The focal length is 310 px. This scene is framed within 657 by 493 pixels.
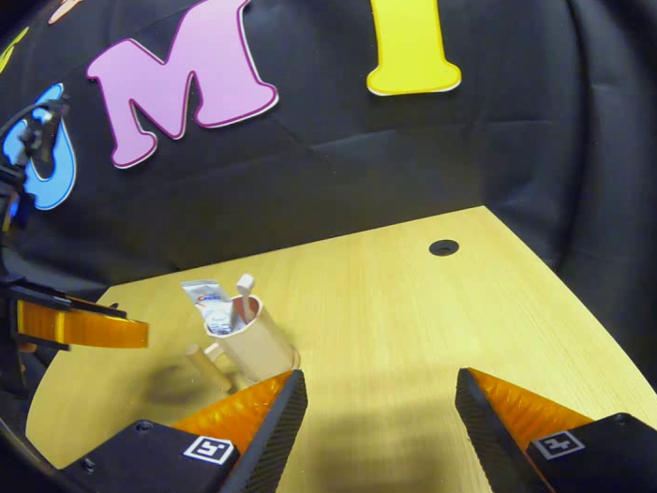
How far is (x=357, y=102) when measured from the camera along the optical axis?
45.4 centimetres

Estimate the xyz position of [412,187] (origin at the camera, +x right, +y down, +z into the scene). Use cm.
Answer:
(16.3, -13.1, 56.2)

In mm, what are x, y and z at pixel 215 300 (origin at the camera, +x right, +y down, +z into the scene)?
(-118, 62, 292)

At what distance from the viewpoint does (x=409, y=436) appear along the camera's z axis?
8.74 inches

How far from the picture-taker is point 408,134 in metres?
0.488

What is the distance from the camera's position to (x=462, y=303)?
0.363 meters

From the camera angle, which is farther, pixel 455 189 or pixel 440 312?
pixel 455 189

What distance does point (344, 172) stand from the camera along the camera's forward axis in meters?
0.545

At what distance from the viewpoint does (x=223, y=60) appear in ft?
1.302

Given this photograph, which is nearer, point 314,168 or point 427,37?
point 427,37

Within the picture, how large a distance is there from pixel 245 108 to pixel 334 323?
0.421 meters

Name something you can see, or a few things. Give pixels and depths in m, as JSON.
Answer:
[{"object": "cup", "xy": [253, 346], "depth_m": 0.310}, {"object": "toothpaste tube", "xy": [207, 298], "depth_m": 0.291}]

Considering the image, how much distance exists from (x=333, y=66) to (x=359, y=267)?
39.5 cm

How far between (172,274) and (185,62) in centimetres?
58.2

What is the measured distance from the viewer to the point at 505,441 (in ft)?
0.219

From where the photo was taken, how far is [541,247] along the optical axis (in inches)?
21.64

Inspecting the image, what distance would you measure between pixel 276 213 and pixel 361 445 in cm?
49.7

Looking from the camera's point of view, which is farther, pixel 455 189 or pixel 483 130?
pixel 455 189
